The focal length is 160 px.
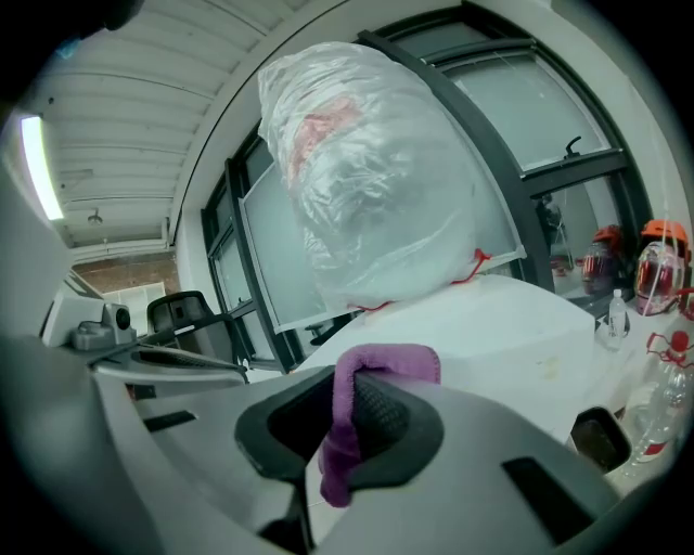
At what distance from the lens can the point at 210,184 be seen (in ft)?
4.759

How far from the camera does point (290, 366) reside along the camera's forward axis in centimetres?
124.3

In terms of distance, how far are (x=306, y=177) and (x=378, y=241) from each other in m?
0.114

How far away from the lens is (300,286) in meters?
1.091

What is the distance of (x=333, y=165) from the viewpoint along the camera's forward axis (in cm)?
14.1

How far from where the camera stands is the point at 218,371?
0.300 feet

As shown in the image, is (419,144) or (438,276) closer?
(419,144)

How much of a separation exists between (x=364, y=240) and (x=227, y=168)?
2020 millimetres

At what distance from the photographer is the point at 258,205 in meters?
1.196

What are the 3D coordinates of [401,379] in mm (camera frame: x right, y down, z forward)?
(30, 52, 80)

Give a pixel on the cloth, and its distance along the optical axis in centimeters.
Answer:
(344, 408), 9.0 centimeters

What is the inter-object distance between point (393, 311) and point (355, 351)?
0.375 feet

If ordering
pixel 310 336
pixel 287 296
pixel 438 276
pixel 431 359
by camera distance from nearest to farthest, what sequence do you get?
pixel 431 359 → pixel 438 276 → pixel 287 296 → pixel 310 336

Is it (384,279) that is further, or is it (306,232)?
(306,232)

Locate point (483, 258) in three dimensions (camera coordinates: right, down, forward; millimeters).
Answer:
(164, -31, 162)

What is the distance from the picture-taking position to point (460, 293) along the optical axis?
16.3 cm

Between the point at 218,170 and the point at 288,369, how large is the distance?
7.165 feet

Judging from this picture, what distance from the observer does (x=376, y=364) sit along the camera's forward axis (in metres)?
0.092

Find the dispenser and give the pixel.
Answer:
(511, 324)
